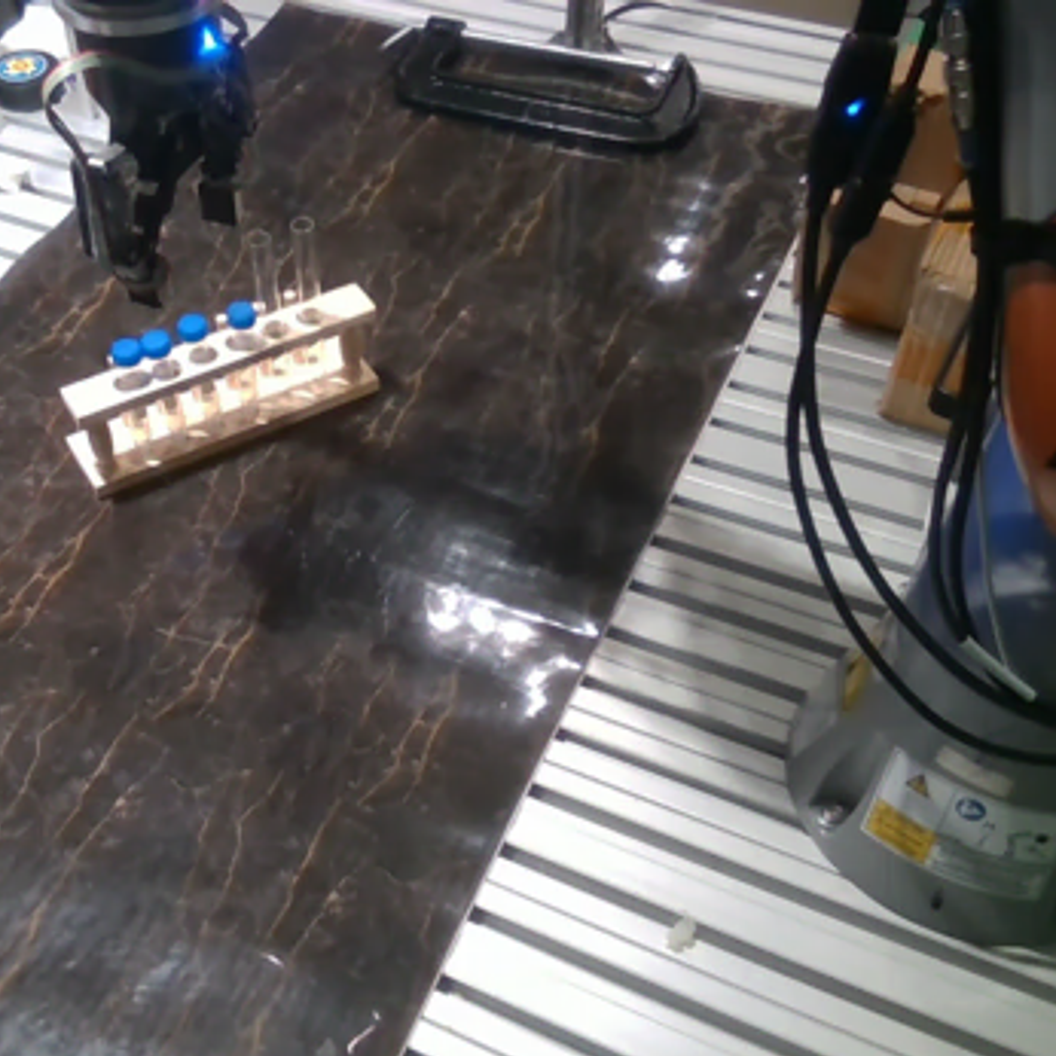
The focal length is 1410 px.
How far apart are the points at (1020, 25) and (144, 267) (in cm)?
46.7
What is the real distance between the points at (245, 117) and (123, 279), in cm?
12.5
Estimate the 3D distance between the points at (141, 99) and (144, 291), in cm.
11.6
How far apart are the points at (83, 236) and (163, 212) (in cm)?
4.6
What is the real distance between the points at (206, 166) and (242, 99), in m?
0.047
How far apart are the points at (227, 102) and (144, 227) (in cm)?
10.7
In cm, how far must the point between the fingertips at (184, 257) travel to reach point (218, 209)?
4.3
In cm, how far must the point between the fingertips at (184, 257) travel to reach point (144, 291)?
5.2
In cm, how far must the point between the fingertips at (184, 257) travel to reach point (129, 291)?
5.4
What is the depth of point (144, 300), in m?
0.799
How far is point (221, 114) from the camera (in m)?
0.835
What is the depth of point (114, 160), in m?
0.731
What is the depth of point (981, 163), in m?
0.508
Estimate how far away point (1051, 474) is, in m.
0.506
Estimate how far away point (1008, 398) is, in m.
0.512
